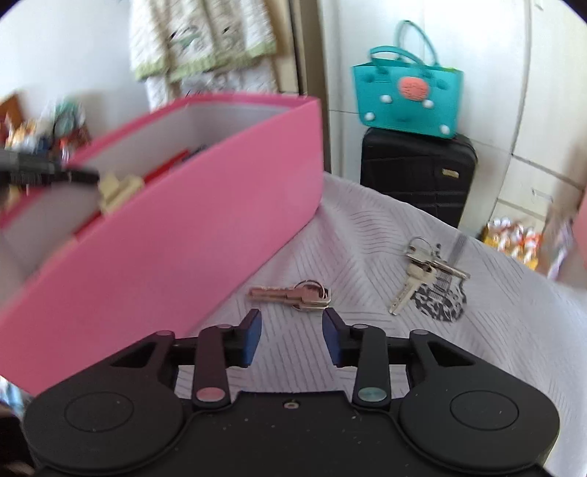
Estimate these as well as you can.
Question: The spot at (406, 321) or the spot at (285, 206), farther from camera?
Answer: The spot at (285, 206).

Question: Which one's further back, the spot at (520, 325) or the spot at (347, 217)?
Answer: I'd go with the spot at (347, 217).

Question: Estimate the distance from the camera to the spot at (400, 180).
Answer: Approximately 75.4 cm.

Question: please estimate depth for the spot at (228, 166)
Answer: 15.3 cm.

Question: How far are the spot at (520, 325) and the spot at (285, 206) from each other?
Answer: 22.0 cm

